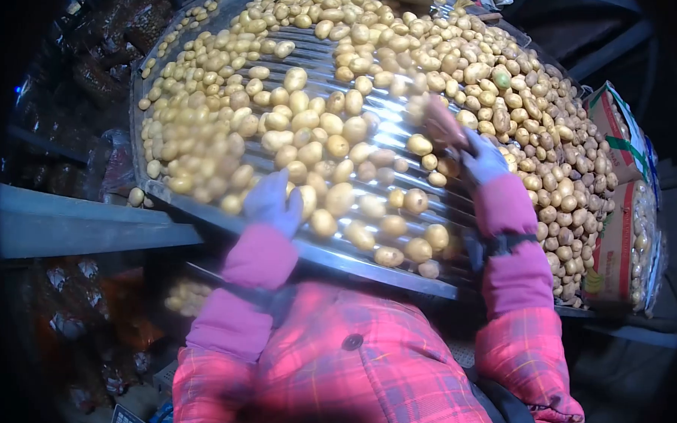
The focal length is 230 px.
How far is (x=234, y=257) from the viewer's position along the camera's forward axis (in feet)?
1.002

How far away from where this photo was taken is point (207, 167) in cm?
40.2

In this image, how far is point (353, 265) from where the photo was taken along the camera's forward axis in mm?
383

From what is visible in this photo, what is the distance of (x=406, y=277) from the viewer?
0.376 m

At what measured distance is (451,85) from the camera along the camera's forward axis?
441 mm

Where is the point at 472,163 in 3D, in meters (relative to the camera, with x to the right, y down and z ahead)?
(0.220, -0.080, 0.330)

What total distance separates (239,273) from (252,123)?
28.7cm

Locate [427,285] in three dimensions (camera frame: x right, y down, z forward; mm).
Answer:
(155, 131, 373)

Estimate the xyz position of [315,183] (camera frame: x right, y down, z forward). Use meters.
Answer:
(-0.041, -0.050, 0.410)

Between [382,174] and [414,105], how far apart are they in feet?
0.525

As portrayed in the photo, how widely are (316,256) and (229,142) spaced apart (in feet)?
0.919

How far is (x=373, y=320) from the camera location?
210 mm

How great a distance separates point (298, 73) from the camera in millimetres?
430

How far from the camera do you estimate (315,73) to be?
473mm

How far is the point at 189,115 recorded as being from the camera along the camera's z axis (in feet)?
1.314
